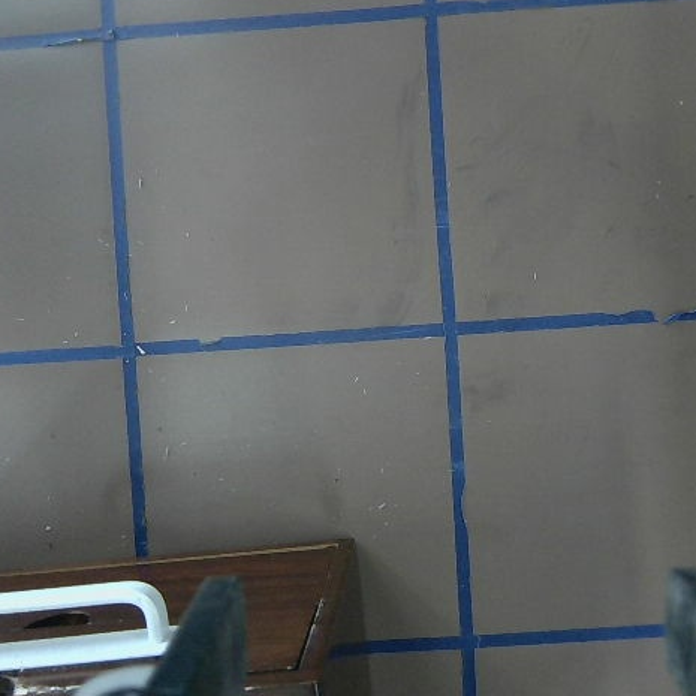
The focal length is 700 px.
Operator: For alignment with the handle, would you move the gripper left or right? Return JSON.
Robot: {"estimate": "left"}
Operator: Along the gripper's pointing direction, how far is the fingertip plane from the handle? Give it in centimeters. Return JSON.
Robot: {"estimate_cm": 20.4}
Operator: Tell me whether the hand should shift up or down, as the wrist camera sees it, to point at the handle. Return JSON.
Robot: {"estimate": "down"}
